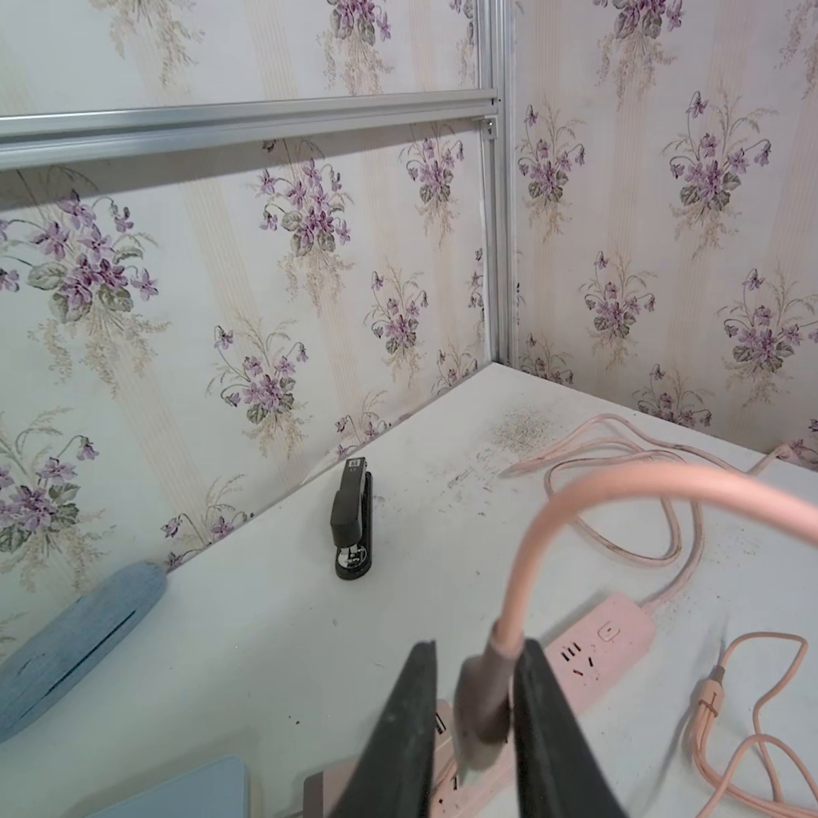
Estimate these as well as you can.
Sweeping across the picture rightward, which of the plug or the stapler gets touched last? the plug
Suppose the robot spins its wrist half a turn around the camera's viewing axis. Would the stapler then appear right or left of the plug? right
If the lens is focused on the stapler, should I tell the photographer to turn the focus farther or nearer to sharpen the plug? nearer
